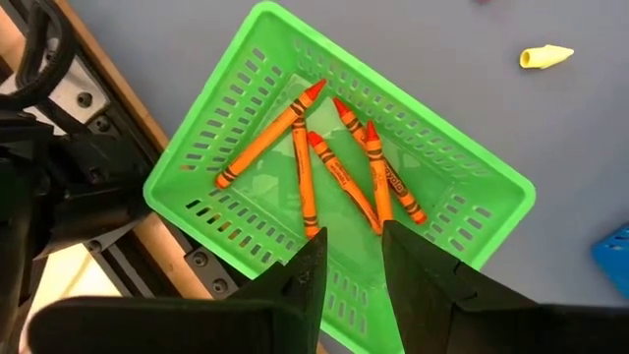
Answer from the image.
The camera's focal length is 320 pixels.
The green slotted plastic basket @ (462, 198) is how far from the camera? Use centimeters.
Around 18.2 centimeters.
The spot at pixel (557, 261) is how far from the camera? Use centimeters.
Around 20.0 centimeters.
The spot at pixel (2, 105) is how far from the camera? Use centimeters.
Around 12.6 centimeters.
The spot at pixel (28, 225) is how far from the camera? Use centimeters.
Around 10.9 centimeters.
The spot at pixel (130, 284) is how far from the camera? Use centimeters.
Around 21.4 centimeters.
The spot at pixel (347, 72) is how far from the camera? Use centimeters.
Around 14.8 centimeters.
